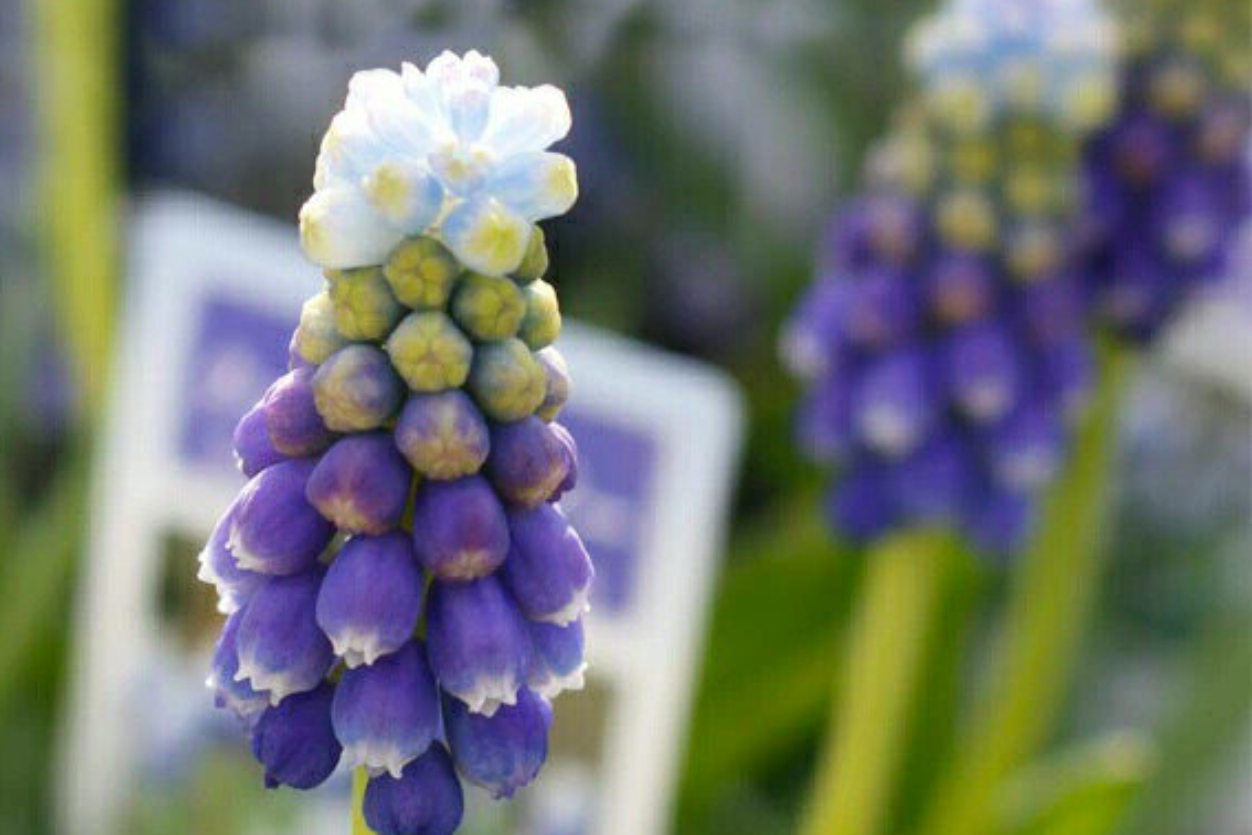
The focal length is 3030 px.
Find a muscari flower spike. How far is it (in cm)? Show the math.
Pixel: (414, 462)
Opposite edges: (380, 833), (453, 58)
Size in the image = √((453 - 380)² + (833 - 58)²) = 778 px
True size ≈ 4.2 cm
Depth = focal length × true size / size in the image = 3030 × 4.2 / 778 = 16.4 cm
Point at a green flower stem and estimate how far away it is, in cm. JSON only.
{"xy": [1025, 661], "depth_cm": 26.0}
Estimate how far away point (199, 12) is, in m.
0.273
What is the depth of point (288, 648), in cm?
16.5
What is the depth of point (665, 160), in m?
0.298
